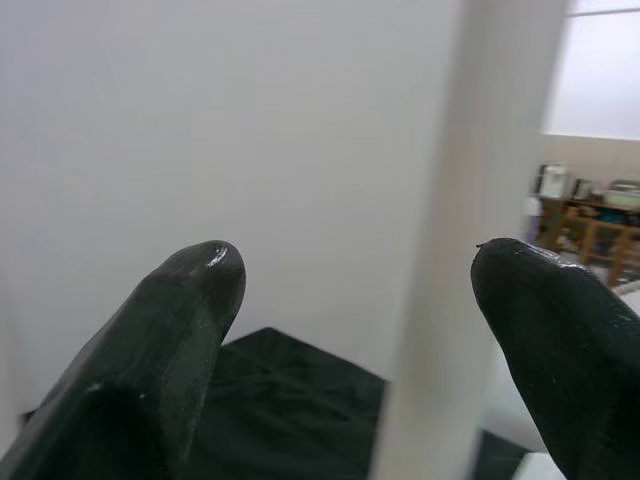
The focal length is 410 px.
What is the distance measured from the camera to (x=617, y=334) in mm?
60

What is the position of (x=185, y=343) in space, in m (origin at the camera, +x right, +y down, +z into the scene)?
(-0.022, 0.017, 0.064)

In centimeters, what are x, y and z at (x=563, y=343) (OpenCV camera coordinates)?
(4.0, 1.7, 6.7)

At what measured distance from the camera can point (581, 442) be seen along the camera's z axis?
0.06 m

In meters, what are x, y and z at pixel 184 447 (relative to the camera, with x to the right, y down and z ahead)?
(-0.022, 0.034, 0.065)

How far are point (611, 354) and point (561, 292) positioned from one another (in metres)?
0.01

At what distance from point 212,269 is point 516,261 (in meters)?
0.06

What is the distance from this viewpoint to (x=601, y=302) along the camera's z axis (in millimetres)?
65

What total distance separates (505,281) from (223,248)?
6.1 cm

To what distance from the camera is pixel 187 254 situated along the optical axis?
8.6cm

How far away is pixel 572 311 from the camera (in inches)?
2.60

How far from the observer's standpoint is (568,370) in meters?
0.07

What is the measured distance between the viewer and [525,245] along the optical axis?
0.09 m

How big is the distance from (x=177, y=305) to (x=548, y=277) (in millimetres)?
66

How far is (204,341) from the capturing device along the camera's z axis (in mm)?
73

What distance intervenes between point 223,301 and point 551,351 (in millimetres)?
62

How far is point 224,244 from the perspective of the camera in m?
0.10
